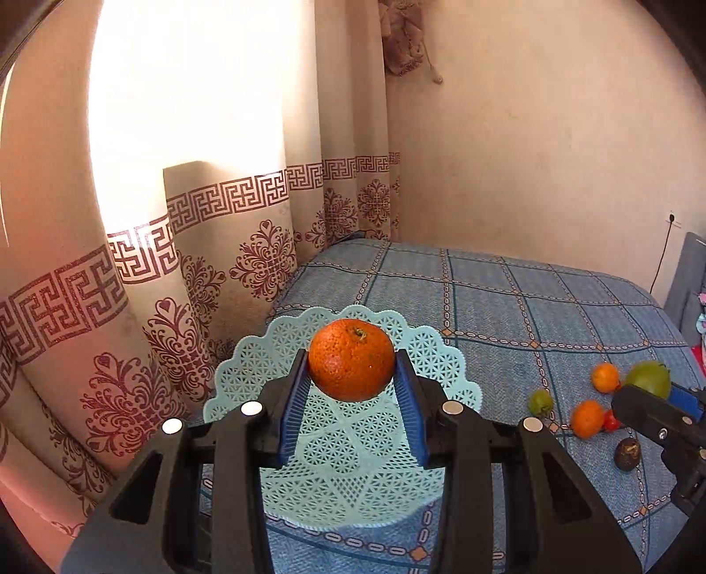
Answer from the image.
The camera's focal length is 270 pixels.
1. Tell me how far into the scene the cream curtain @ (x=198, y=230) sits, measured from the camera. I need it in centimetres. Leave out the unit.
34.1
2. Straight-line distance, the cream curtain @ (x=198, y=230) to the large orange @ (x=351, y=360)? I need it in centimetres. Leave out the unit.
34.1
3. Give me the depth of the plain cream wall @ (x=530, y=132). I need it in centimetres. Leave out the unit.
79.3
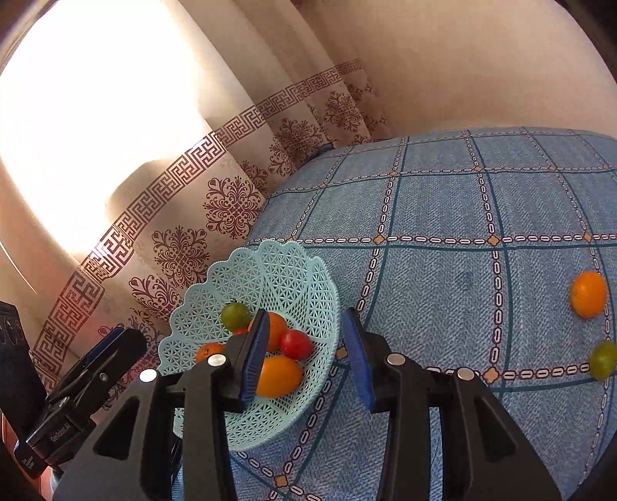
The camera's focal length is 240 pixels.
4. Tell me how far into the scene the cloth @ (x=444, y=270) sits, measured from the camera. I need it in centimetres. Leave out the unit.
19.4
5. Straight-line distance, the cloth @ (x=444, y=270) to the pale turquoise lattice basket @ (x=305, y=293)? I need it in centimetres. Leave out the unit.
13.7
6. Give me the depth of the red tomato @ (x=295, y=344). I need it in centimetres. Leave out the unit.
18.8
